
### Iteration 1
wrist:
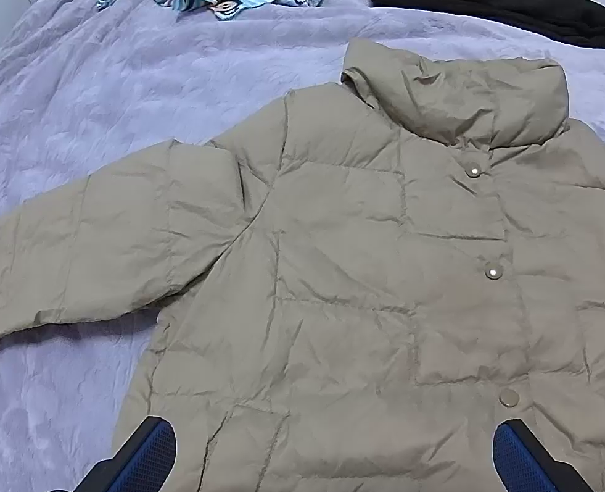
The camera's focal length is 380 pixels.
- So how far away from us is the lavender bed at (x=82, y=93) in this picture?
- About 46.3 cm.
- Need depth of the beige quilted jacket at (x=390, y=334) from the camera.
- About 25.0 cm.

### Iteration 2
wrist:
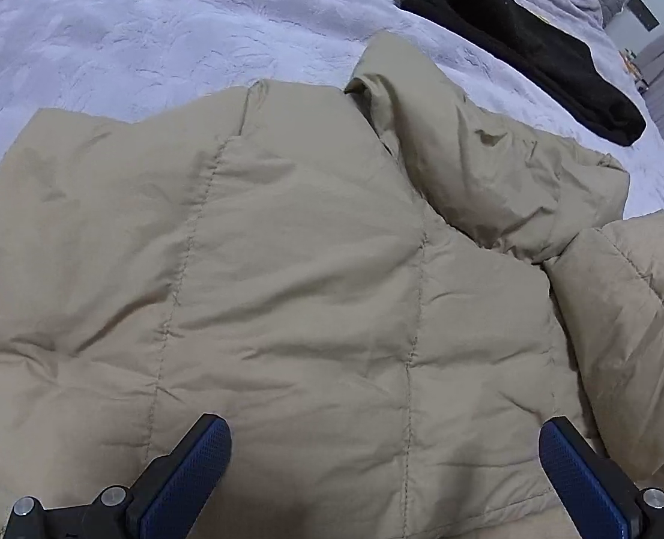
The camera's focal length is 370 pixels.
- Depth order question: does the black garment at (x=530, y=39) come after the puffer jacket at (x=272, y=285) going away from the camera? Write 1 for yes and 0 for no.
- 1
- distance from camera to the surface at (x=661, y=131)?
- About 103.7 cm.
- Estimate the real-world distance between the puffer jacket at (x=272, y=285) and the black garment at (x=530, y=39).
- About 53.4 cm.
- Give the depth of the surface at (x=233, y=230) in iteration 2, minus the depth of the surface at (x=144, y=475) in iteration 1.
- 5.7 cm.
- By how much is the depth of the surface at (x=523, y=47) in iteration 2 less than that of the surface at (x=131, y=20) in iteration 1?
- 15.8 cm.

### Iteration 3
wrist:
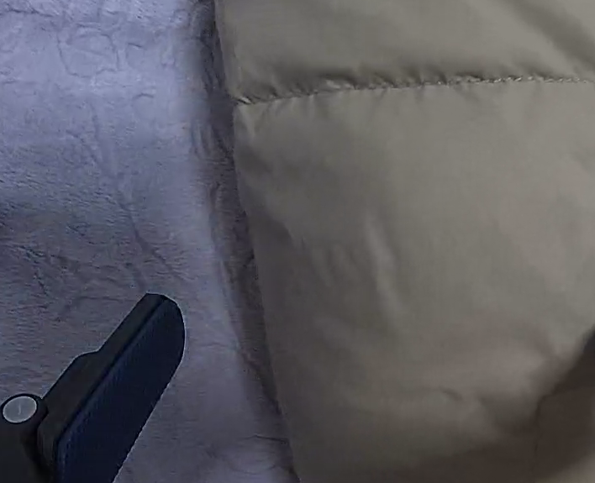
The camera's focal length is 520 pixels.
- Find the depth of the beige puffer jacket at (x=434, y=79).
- About 10.0 cm.
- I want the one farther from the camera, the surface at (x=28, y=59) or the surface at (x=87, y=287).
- The surface at (x=87, y=287).
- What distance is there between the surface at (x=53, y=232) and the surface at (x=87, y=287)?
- About 2.0 cm.
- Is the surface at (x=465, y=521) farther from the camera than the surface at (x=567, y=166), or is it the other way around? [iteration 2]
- The surface at (x=567, y=166).
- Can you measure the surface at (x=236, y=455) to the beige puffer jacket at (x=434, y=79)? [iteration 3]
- About 15.4 cm.
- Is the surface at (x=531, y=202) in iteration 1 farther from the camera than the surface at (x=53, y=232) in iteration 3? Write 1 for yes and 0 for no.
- 1
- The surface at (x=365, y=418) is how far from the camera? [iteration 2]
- About 13.3 cm.
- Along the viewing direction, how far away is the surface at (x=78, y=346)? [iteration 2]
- About 10.8 cm.
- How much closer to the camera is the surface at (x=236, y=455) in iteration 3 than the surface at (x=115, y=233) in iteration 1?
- 10.7 cm.
